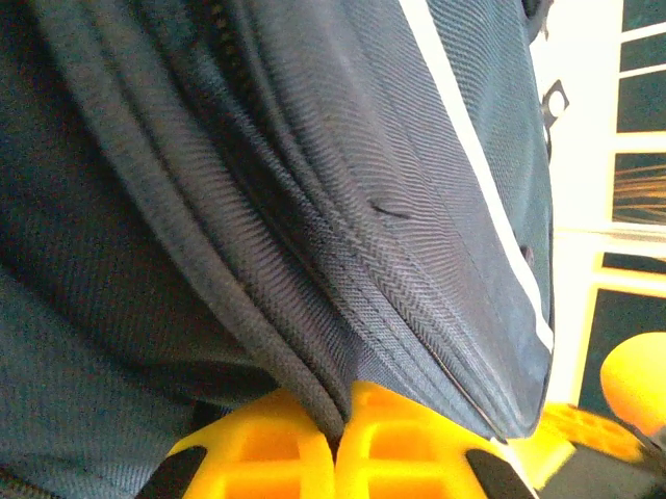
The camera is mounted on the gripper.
(1) the depth at the point at (98, 452)? (in cm) Tell me briefly.
Solution: I'd estimate 8.5 cm.
(2) Tell me how far into the scene the point at (189, 137) sits, measured from the camera. (in cm) Tell me briefly.
Solution: It's roughly 6.1 cm from the lens.
(3) what depth is the point at (585, 60) at
(in cm) Tell me briefly.
Solution: Depth: 49.6 cm.
(4) Give me the direct distance from the point at (164, 129) to the point at (189, 137). (in cm) Tell me briefly.
Solution: 0.4 cm or so.
